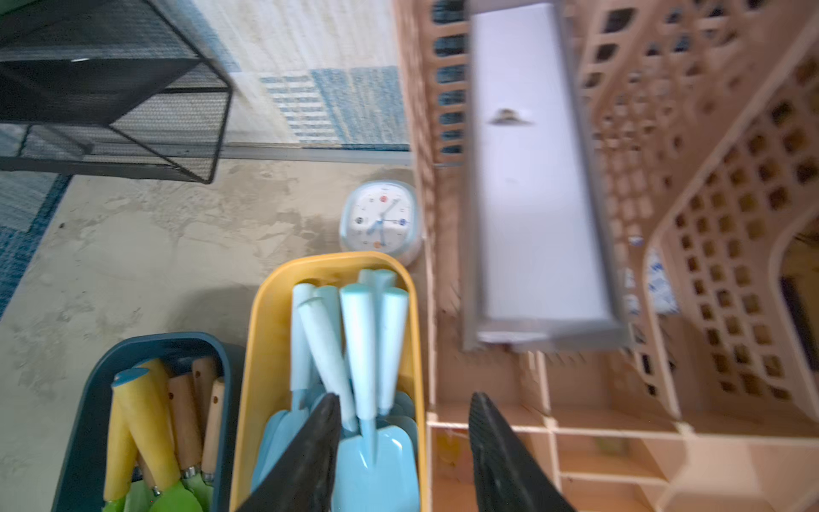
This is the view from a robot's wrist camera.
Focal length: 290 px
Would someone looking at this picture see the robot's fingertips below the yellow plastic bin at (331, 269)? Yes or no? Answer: Yes.
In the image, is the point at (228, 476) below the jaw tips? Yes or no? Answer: Yes.
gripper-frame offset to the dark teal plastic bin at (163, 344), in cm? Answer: In gripper coordinates, the offset from the fingertips to the dark teal plastic bin at (163, 344) is 25.7 centimetres to the left, 12.8 centimetres down and 16.7 centimetres forward.
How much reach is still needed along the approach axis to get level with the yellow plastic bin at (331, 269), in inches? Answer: Roughly 8.2 inches ahead of the tips.
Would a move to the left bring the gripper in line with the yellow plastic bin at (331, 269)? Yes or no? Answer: yes
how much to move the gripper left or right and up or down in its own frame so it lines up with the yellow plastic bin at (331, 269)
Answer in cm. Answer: To line the gripper up with the yellow plastic bin at (331, 269) in its own frame, it should move 8.1 centimetres to the left and 6.5 centimetres down.
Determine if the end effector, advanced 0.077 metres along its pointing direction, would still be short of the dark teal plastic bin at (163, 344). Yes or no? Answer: yes
